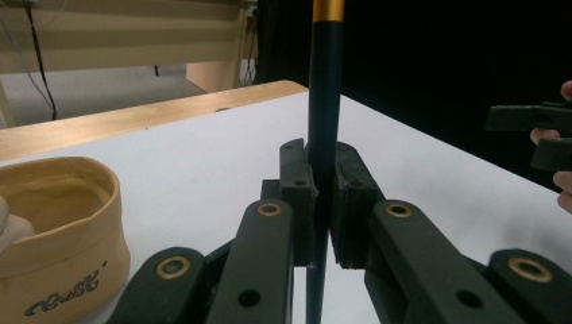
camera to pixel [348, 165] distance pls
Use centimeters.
Roughly 9.2 cm
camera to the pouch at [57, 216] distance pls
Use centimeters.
Roughly 18.8 cm
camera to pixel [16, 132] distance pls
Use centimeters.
Roughly 33.7 cm
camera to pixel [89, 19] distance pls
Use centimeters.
Roughly 124.8 cm
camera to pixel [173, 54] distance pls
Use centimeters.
Roughly 161.8 cm
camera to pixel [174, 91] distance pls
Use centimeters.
Roughly 208.9 cm
